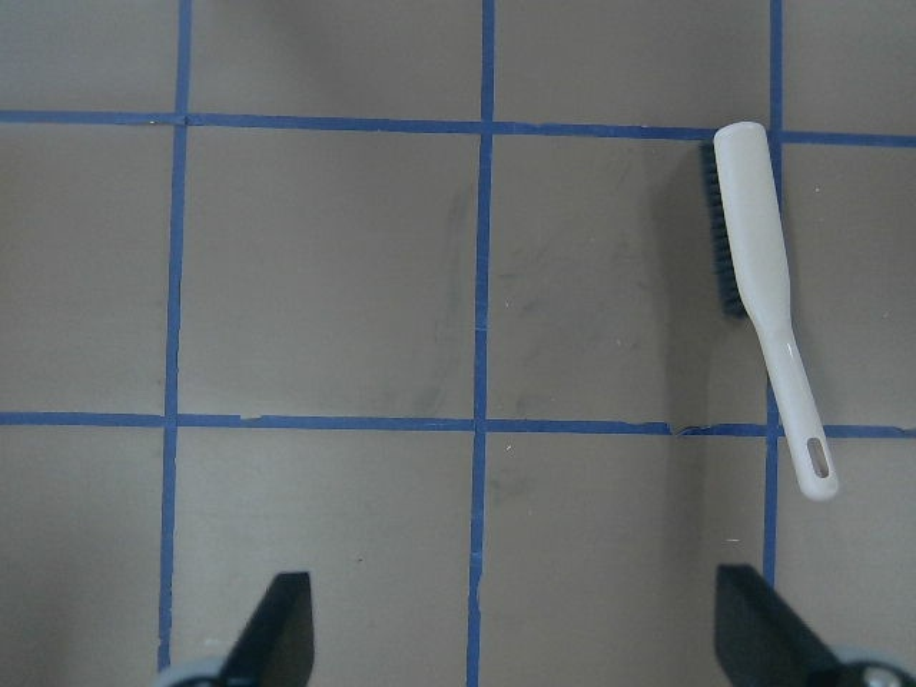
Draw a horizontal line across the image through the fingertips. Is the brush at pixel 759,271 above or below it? above
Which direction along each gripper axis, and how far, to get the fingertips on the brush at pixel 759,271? 8.1 in to the right; 3.2 in up; 13.2 in forward
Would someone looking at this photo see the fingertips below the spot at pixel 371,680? no
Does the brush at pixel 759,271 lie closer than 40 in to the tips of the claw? yes
